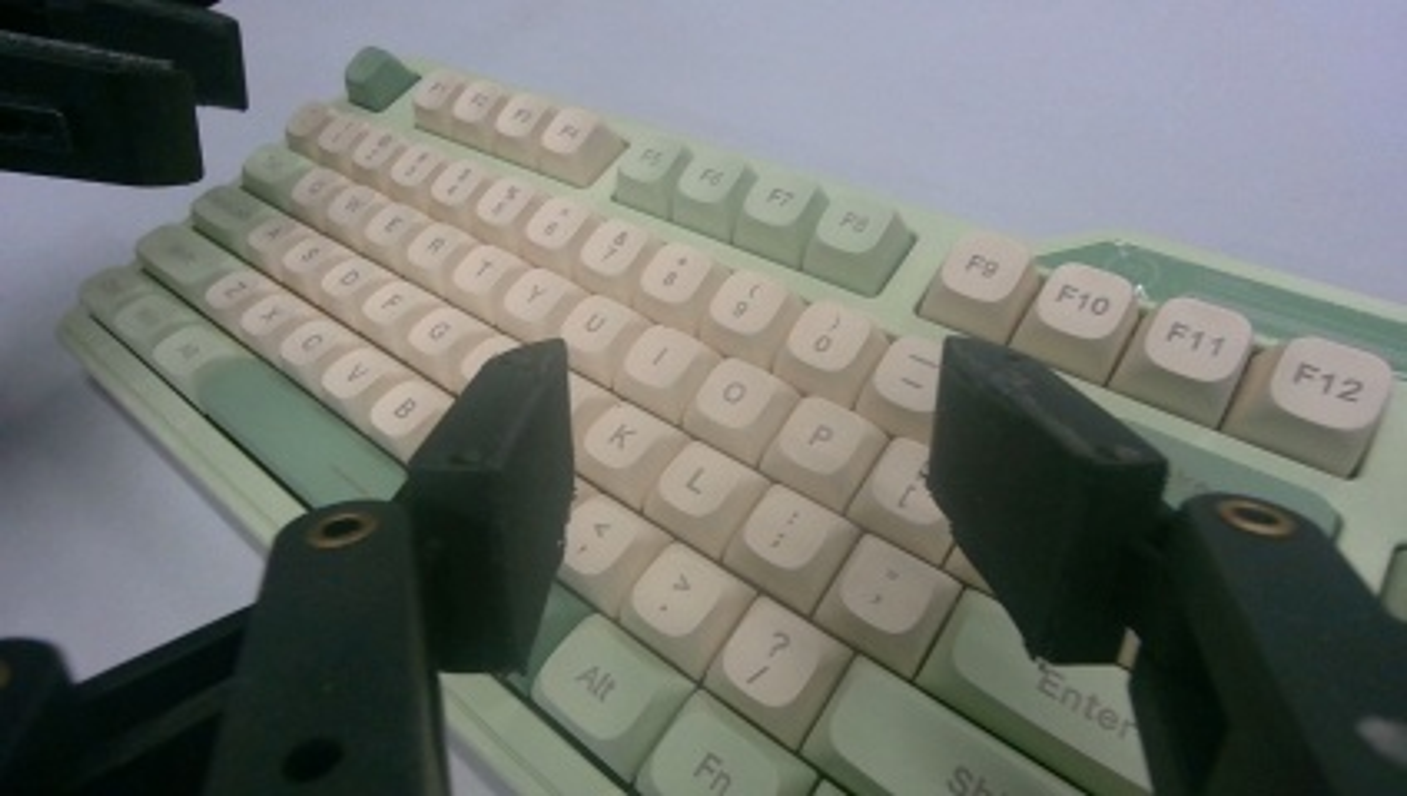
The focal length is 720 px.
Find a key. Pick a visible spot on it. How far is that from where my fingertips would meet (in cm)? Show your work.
Where the fingertips would meet: pixel (759, 440), depth ≈ 11.2 cm
Key: pixel (1315, 386), depth ≈ 11.4 cm
Forward = object depth − fingertip depth = 11.4 − 11.2 = 0.2 cm
Right of the fingertips ≈ 8.9 cm
Down from the fingertips ≈ -0.8 cm
Straight-line distance = √(forward² + right² + down²) = √(0.2² + 8.9² + (-0.8)²) = 8.9 cm
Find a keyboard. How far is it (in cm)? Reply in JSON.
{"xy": [778, 655], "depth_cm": 11.2}
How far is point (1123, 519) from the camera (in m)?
0.07
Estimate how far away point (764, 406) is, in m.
0.14
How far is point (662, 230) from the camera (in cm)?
17.6
